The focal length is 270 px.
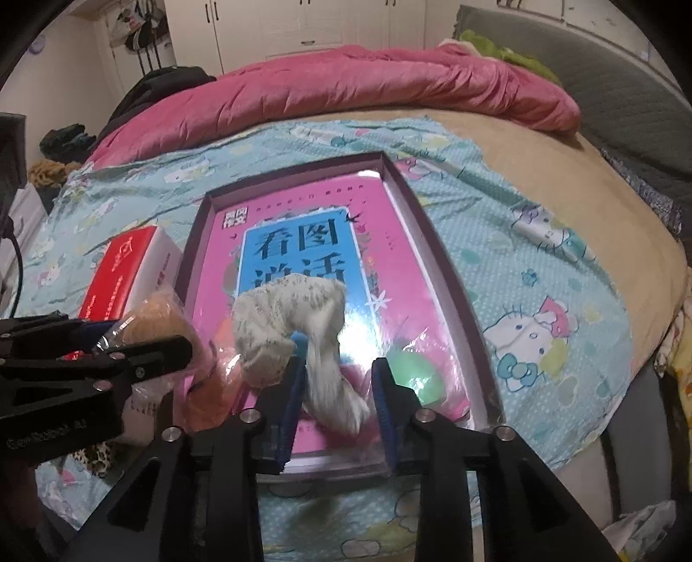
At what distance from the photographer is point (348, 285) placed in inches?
8.52

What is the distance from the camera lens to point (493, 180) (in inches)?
11.57

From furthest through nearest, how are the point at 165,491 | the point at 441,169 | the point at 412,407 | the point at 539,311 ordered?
the point at 441,169 → the point at 539,311 → the point at 412,407 → the point at 165,491

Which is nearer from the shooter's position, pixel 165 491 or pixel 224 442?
pixel 165 491

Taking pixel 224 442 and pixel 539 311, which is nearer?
pixel 224 442

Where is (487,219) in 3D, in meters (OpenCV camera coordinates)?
(0.173, -0.090, 0.272)

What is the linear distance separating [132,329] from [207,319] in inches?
4.24

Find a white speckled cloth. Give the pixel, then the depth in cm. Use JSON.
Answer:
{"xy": [286, 316], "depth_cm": 13.1}

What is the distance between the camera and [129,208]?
342 mm

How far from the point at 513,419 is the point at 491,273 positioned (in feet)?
0.468

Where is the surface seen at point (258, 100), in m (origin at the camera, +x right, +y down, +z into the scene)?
(-0.170, -0.404, 0.425)

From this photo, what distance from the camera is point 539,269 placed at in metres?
0.236

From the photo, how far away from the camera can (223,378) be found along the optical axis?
6.64 inches

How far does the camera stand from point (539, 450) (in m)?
0.147

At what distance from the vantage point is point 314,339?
0.124m

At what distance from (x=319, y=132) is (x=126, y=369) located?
444 mm

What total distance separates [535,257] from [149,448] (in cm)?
35.2

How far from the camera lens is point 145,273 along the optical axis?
168 millimetres
